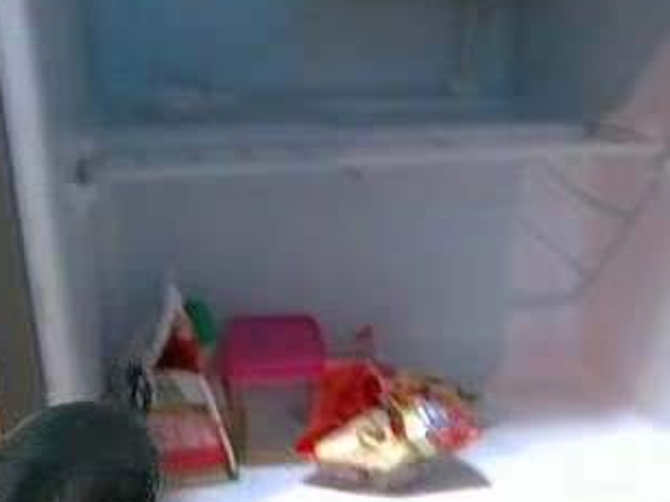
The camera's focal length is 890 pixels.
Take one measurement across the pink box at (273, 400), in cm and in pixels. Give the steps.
Actual size ~ 9.2 cm
Opposite edges: (268, 317), (277, 459)
Size in pixels = sqrt((277 - 268)**2 + (459 - 317)**2) = 142 px
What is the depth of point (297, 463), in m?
0.532
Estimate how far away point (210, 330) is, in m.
0.512
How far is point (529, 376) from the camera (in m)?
0.656
